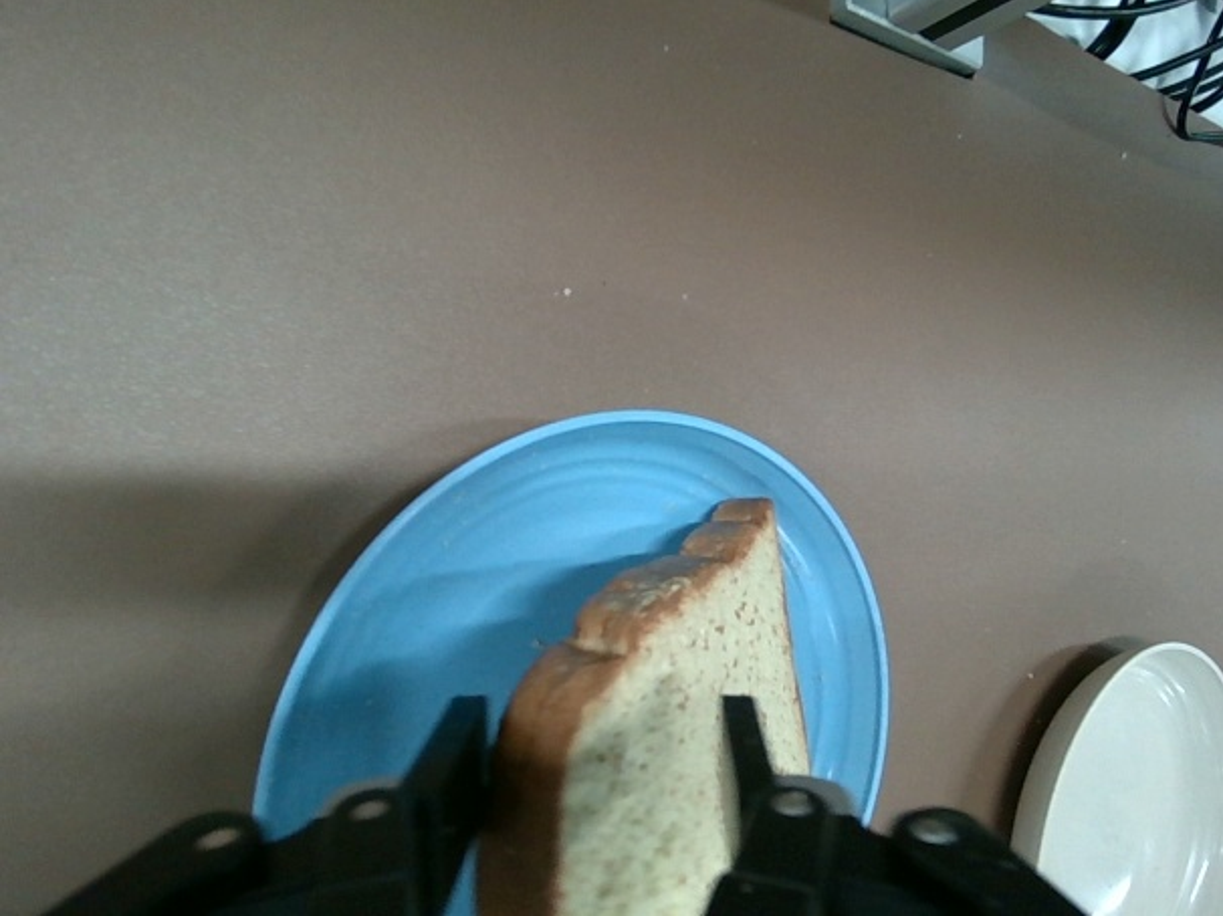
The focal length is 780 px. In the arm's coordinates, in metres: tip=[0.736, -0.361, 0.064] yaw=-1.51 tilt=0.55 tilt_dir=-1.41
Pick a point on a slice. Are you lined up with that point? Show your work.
Slice: at (612, 820)
Spot straight below the gripper: (603, 735)
Gap right in the picture ≈ -0.006 m
Gap up in the picture ≈ -0.012 m
Picture right, in the arm's axes = (cos(yaw), sin(yaw)) = (cos(-1.51), sin(-1.51)) = (0.061, -0.998)
Picture up, in the arm's axes = (-sin(yaw), cos(yaw)) = (0.998, 0.061)
Move = gap right · picture right + gap up · picture up = -0.006 · (0.061, -0.998) + (-0.012) · (0.998, 0.061) = (-0.012, 0.005) m
Goal = tip + move = (0.736, -0.361) + (-0.012, 0.005) = (0.724, -0.356) m
Length of the move = √((-0.012)² + 0.005²) = 0.013 m
Lined up (within 0.02 m)? 0.013 < 0.02, so yes
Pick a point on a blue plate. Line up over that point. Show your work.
Blue plate: at (477, 578)
Spot straight below the gripper: (603, 735)
Gap right in the picture ≈ -0.004 m
Gap up in the picture ≈ 0.021 m
Picture right, in the arm's axes = (cos(yaw), sin(yaw)) = (cos(-1.51), sin(-1.51)) = (0.061, -0.998)
Picture up, in the arm's axes = (-sin(yaw), cos(yaw)) = (0.998, 0.061)
Move = gap right · picture right + gap up · picture up = -0.004 · (0.061, -0.998) + 0.021 · (0.998, 0.061) = (0.021, 0.005) m
Goal = tip + move = (0.736, -0.361) + (0.021, 0.005) = (0.757, -0.356) m
Length of the move = √(0.021² + 0.005²) = 0.022 m
Already lined up (within 0.02 m)? 0.022 ≥ 0.02, so no
